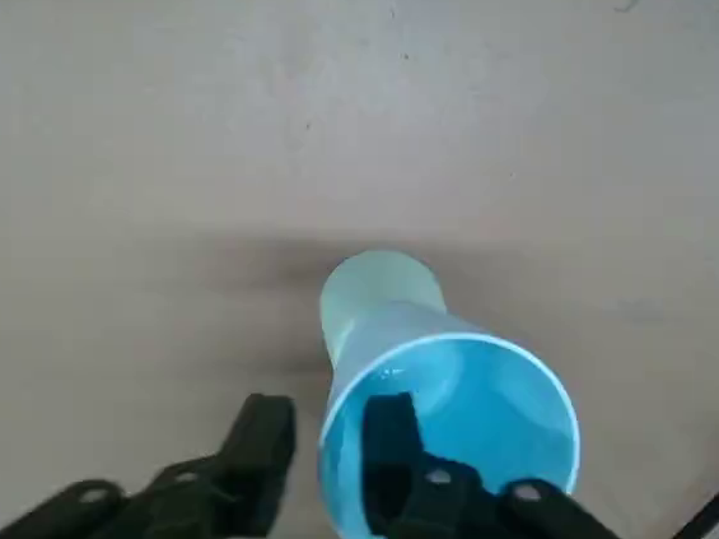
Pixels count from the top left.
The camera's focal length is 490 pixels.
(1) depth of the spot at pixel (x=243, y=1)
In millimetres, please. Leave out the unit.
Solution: 260
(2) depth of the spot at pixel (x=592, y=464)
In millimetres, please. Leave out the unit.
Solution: 330
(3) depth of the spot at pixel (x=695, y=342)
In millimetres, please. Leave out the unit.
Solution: 313
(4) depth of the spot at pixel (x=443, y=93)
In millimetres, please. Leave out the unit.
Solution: 275
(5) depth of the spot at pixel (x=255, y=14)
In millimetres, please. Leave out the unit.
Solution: 262
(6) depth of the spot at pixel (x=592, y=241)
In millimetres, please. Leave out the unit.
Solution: 296
